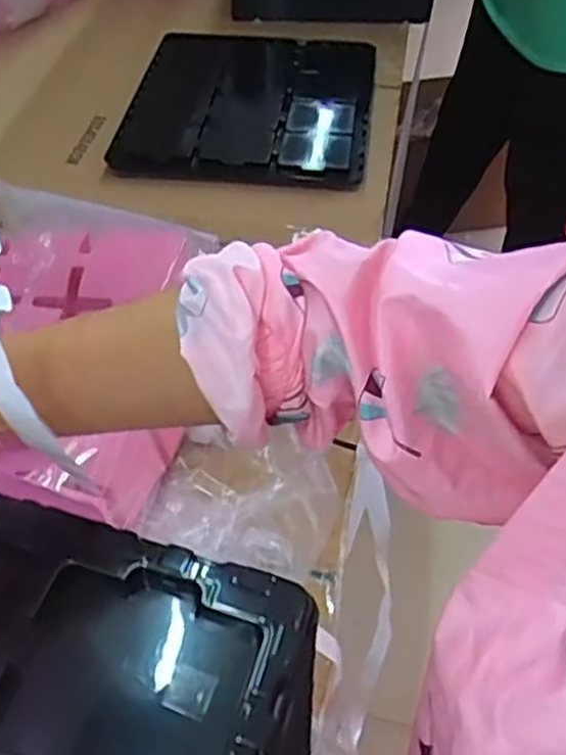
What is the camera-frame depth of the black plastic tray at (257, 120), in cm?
110.4
